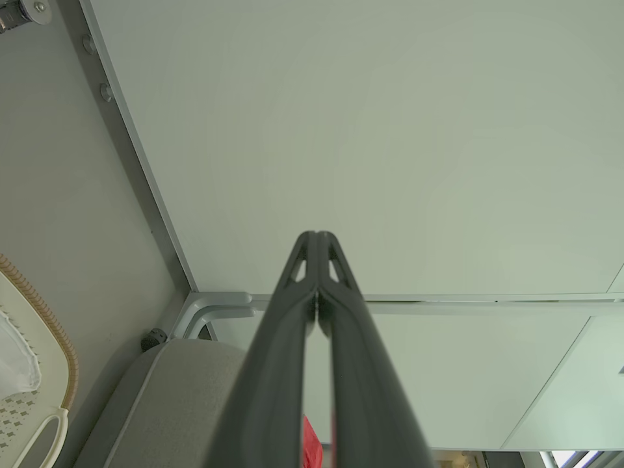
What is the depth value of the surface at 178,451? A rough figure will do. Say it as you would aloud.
four hundred sixty-five millimetres
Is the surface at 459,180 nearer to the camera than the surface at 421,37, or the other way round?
the surface at 421,37
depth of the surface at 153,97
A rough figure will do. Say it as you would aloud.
five hundred forty-five millimetres
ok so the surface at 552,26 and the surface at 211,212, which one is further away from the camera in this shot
the surface at 211,212
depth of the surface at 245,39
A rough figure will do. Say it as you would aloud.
four hundred eighty-four millimetres
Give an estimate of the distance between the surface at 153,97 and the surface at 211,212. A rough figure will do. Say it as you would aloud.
two hundred fifty-one millimetres
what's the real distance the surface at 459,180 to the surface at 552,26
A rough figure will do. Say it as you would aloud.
two hundred sixty-seven millimetres
